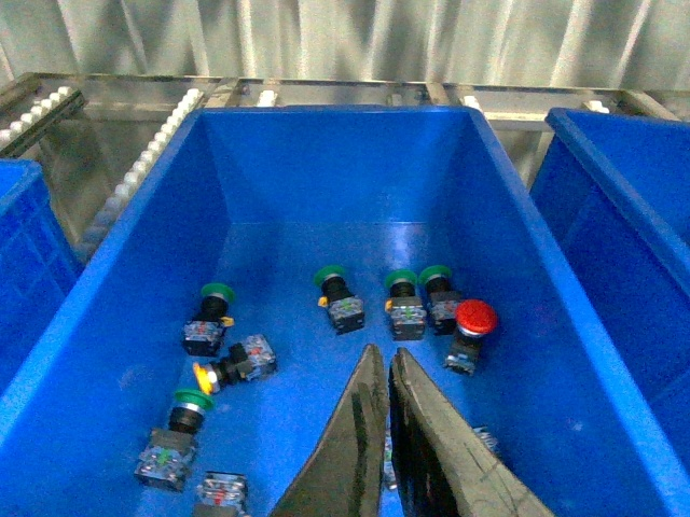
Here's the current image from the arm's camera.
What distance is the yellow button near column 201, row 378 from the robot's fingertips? 0.350 m
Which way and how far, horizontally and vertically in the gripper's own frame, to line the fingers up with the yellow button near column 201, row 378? left: 0.145 m, then down: 0.228 m
